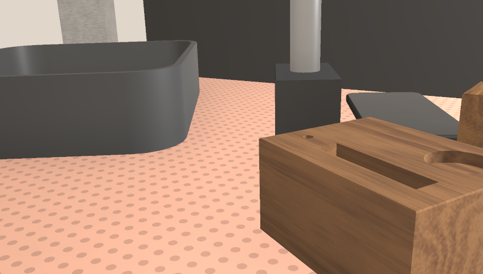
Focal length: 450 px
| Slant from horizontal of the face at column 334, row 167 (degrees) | 0 deg |
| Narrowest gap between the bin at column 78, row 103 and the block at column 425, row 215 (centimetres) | 14.1cm |
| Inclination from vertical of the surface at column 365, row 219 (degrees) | 0 deg |
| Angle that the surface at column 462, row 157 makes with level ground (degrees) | 90 deg |
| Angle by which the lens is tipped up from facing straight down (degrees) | 73 deg |
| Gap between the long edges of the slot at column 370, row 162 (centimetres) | 1.1cm |
